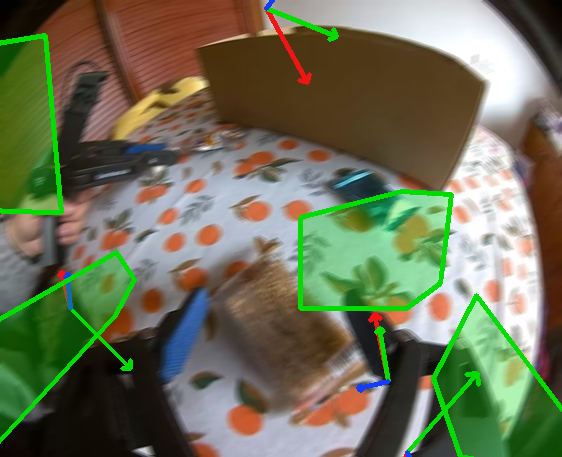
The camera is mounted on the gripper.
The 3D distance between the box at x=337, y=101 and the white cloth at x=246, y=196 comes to 120mm.
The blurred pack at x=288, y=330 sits 103mm from the camera.
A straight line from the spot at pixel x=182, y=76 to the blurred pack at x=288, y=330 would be 983mm long.
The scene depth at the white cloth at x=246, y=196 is 187mm.
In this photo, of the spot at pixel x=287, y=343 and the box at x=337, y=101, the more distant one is the box at x=337, y=101.
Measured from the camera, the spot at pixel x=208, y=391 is 103mm away.
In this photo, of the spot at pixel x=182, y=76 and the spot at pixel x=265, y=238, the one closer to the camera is the spot at pixel x=265, y=238.
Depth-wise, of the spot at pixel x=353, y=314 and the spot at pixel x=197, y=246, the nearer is the spot at pixel x=353, y=314.
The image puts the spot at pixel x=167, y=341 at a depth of 67mm.
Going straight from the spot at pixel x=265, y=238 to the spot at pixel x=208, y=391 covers 115mm.
